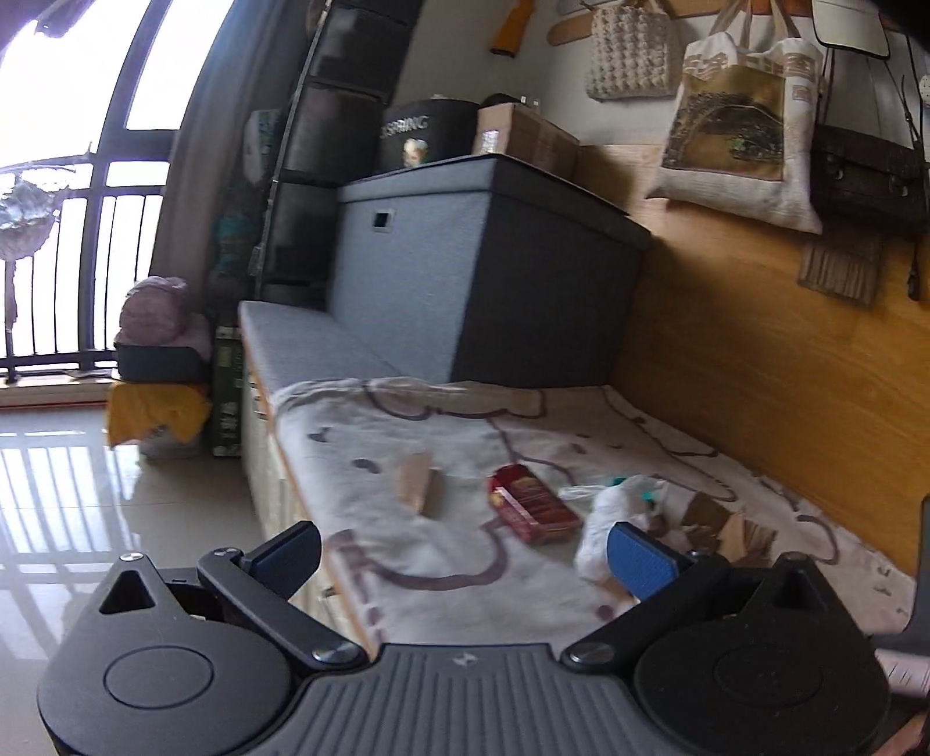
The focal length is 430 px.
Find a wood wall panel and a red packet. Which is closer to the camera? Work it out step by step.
Wood wall panel: pixel (756, 373), depth ≈ 57.7 cm
Red packet: pixel (532, 503), depth ≈ 36.5 cm
Compare the depths: 36.5 < 57.7
Closer: red packet
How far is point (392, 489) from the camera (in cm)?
37.3
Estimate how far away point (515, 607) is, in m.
0.272
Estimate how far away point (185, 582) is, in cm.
8.0
